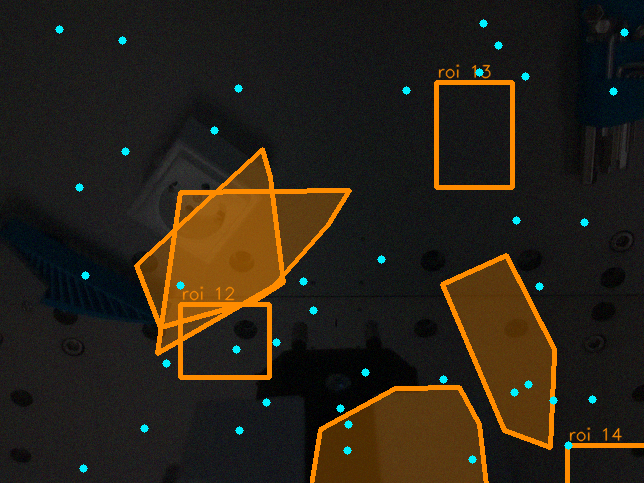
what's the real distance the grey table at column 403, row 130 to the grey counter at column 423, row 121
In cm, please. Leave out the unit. 1.4
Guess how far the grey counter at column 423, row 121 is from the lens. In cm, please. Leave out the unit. 40.0
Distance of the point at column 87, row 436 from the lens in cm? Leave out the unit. 51.8
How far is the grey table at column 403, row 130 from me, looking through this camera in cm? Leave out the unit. 40.3
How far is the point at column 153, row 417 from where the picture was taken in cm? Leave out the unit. 50.9
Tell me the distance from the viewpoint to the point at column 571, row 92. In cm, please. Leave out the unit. 39.5
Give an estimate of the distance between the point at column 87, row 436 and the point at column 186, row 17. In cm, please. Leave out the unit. 34.4
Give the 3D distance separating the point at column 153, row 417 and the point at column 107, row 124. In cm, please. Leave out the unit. 24.1
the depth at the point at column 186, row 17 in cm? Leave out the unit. 37.0
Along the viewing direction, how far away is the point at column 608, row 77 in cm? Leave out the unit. 37.0
